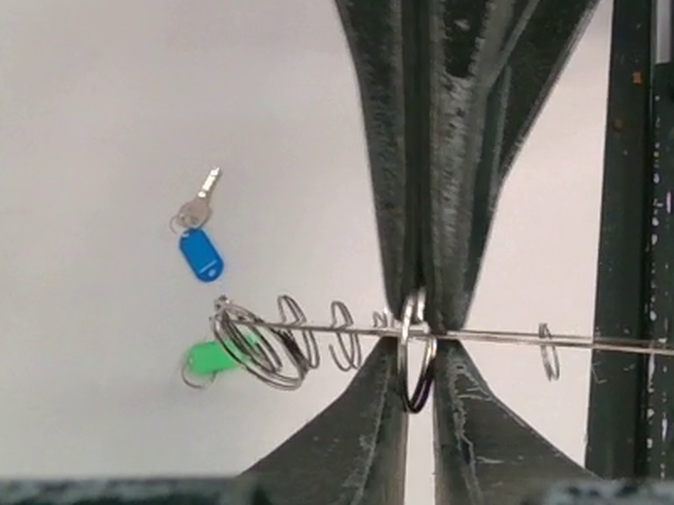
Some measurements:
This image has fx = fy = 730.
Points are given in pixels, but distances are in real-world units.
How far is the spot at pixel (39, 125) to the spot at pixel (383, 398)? About 619 millimetres.
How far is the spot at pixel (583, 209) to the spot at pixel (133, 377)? About 336 millimetres.
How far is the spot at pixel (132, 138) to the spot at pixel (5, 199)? About 115 millimetres.
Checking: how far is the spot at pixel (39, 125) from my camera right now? About 657 millimetres.
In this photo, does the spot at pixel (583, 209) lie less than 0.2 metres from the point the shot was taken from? No.
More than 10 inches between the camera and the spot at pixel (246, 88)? Yes.
